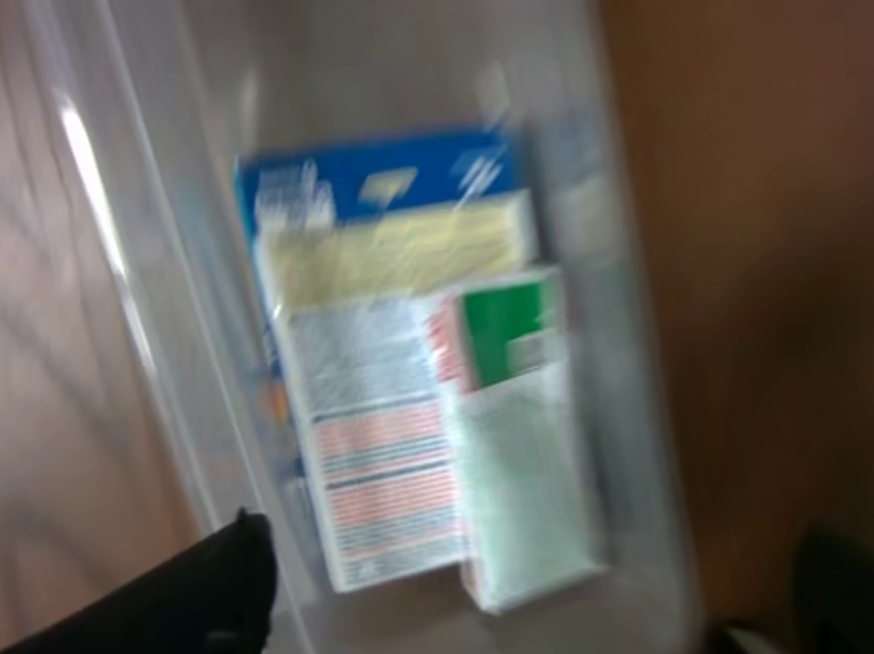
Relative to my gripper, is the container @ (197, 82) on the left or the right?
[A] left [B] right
A
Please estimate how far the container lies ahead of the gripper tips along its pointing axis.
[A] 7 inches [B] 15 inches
A
